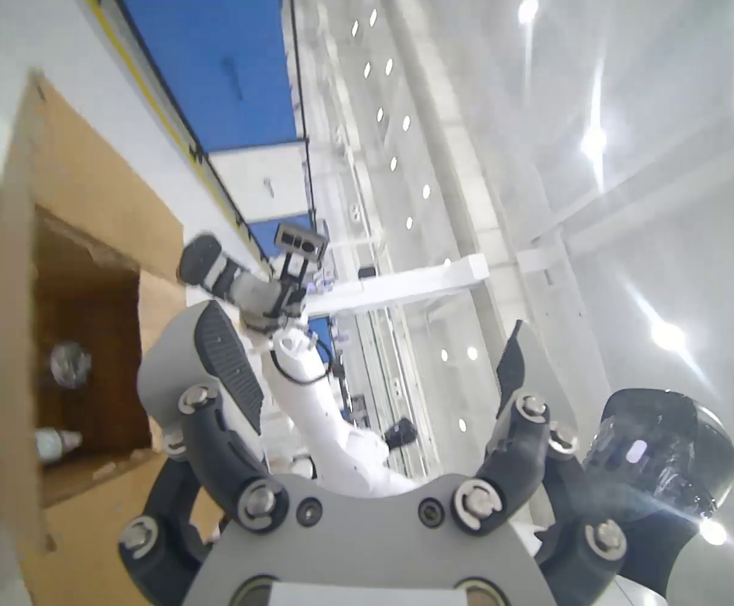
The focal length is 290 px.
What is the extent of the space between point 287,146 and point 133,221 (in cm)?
320.8

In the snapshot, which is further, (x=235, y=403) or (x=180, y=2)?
(x=180, y=2)

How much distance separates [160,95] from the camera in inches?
88.52

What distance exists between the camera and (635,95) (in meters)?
2.652

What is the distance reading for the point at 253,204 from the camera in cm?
387.6

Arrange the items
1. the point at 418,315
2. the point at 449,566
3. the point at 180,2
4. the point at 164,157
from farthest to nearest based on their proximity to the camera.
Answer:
the point at 418,315 > the point at 164,157 > the point at 180,2 > the point at 449,566

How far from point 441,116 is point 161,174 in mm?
4408

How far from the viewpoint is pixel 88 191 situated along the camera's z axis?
0.928 feet

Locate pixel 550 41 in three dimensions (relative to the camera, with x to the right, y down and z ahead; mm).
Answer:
(2206, -3173, 3247)

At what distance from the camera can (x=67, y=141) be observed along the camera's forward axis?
259mm

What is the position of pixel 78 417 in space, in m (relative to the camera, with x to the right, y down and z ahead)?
(-0.381, 0.150, 0.358)

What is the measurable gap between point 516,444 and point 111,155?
464 millimetres

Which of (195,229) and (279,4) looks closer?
(279,4)

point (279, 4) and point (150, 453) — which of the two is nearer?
point (150, 453)

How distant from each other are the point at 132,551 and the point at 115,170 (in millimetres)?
418

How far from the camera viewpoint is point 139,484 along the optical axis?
0.264 meters

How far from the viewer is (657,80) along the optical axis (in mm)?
2403

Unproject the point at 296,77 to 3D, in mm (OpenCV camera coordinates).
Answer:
(-594, -1882, 2376)

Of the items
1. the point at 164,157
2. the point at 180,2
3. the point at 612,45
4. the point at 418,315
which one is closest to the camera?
the point at 180,2

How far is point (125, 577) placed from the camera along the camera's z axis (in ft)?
0.673

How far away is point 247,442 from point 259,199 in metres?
4.220

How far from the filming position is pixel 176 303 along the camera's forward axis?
0.410 m

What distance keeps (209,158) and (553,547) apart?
12.346ft
